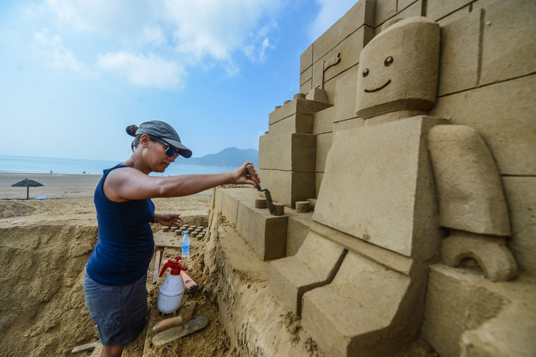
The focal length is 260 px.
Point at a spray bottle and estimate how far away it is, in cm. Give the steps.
Location: (171, 287)
Endpoints: (167, 313), (177, 255)
Apparent size = √((177 - 167)² + (313 - 255)²) = 59 px
Actual size ≈ 31.0 cm
Depth = focal length · actual size / apparent size = 260 · 31.0 / 59 = 136.6 cm
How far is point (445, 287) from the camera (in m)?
0.740
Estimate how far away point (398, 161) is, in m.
0.856
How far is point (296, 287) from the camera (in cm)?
87.1
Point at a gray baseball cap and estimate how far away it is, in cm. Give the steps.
Location: (164, 134)
Endpoints: (142, 123), (191, 151)
Apparent size = √((191 - 142)² + (151 - 123)²) = 56 px
Actual size ≈ 25.3 cm
Depth = focal length · actual size / apparent size = 260 · 25.3 / 56 = 117.5 cm
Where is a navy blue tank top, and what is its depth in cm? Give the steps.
Location: (121, 238)
Endpoints: (118, 285), (125, 165)
Apparent size = √((125 - 118)² + (285 - 165)²) = 120 px
Actual size ≈ 52.9 cm
Depth = focal length · actual size / apparent size = 260 · 52.9 / 120 = 114.6 cm
